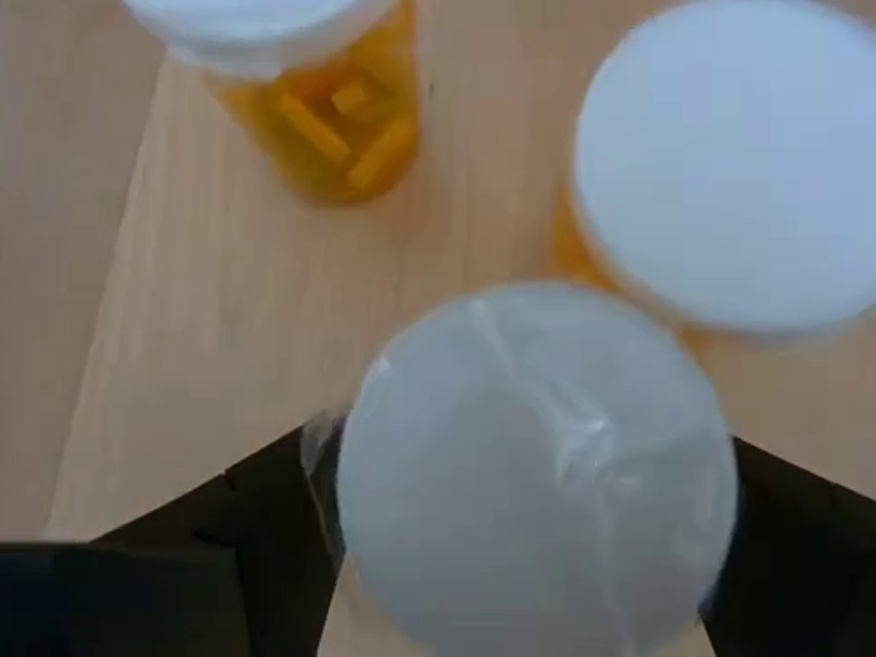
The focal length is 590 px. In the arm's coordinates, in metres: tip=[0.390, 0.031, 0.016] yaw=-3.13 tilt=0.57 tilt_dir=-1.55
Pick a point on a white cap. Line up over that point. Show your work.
White cap: pixel (760, 188)
Spot straight below the gripper: (501, 442)
Error right in the picture ≈ 0.029 m
Error up in the picture ≈ 0.029 m
Picture right, in the arm's axes = (cos(yaw), sin(yaw)) = (cos(-3.13), sin(-3.13)) = (-1.000, -0.012)
Picture up, in the arm's axes = (-sin(yaw), cos(yaw)) = (0.012, -1.000)
Move = error right × picture right + error up × picture up = 0.029 × (-1.000, -0.012) + 0.029 × (0.012, -1.000) = (-0.029, -0.029) m
Goal = tip + move = (0.390, 0.031) + (-0.029, -0.029) = (0.361, 0.002) m
Distance to move = √((-0.029)² + (-0.029)²) = 0.041 m
Lined up before moving (within 0.02 m)? 0.041 ≥ 0.02, so no
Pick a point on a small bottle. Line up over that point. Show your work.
Small bottle: pixel (305, 62)
Spot straight below the gripper: (501, 442)
Error right in the picture ≈ -0.031 m
Error up in the picture ≈ 0.053 m
Picture right, in the arm's axes = (cos(yaw), sin(yaw)) = (cos(-3.13), sin(-3.13)) = (-1.000, -0.012)
Picture up, in the arm's axes = (-sin(yaw), cos(yaw)) = (0.012, -1.000)
Move = error right × picture right + error up × picture up = -0.031 × (-1.000, -0.012) + 0.053 × (0.012, -1.000) = (0.032, -0.053) m
Goal = tip + move = (0.390, 0.031) + (0.032, -0.053) = (0.422, -0.022) m
Distance to move = √(0.032² + (-0.053)²) = 0.062 m
Lined up before moving (within 0.02 m)? 0.062 ≥ 0.02, so no
